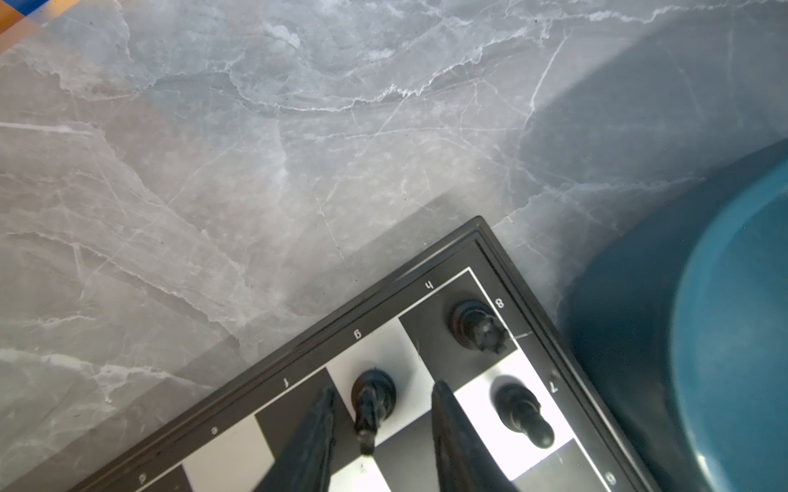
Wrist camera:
Q1. If the gripper were directly over the black knight but should be over the pawn, which way should it shift to correct the error, right or left? Return JSON.
A1. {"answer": "right"}

Q2. Suppose the black knight is to be moved into the pawn's column of the photo. Is the needed shift toward the right? Return JSON.
A2. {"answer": "yes"}

